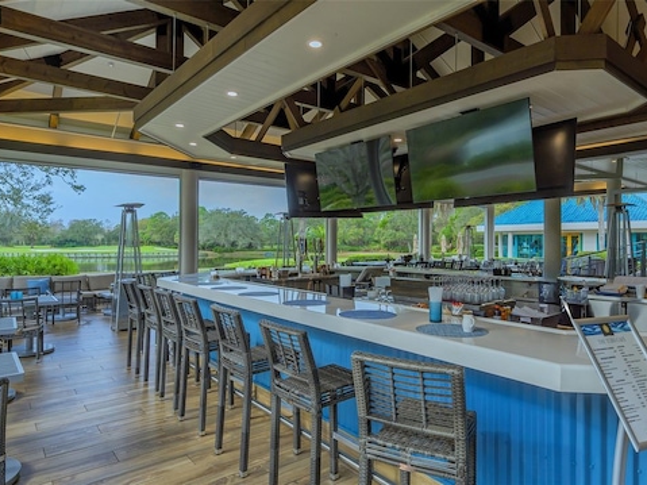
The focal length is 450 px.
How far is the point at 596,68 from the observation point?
8.45 feet

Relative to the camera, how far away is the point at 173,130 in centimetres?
530

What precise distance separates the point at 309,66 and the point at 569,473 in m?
2.92

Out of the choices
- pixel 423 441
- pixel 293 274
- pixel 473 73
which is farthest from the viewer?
pixel 293 274

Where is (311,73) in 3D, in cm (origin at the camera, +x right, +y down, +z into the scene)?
(-9, -127, 338)

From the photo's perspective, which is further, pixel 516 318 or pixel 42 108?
pixel 42 108

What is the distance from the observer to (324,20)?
8.45 ft

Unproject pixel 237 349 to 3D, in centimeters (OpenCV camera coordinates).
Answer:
(-61, 76, 325)

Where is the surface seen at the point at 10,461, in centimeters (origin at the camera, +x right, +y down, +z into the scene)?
(-218, 153, 325)

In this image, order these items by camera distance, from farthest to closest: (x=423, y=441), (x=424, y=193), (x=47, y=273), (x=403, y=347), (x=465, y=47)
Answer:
(x=47, y=273) > (x=465, y=47) > (x=424, y=193) > (x=403, y=347) > (x=423, y=441)

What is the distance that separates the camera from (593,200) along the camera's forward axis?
1497cm

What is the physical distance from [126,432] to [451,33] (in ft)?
13.8

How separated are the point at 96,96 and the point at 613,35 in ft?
23.0

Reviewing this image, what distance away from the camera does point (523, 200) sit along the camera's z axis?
3779 millimetres

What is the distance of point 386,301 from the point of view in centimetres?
369

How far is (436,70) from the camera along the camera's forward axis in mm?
6358

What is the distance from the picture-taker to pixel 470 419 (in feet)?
6.80

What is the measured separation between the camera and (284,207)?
41.4 ft

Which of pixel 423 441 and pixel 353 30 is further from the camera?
pixel 353 30

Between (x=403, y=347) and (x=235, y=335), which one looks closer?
(x=403, y=347)

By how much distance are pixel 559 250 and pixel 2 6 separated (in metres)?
8.99

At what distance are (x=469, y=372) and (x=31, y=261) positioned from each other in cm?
1026

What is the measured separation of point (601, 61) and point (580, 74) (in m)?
0.19
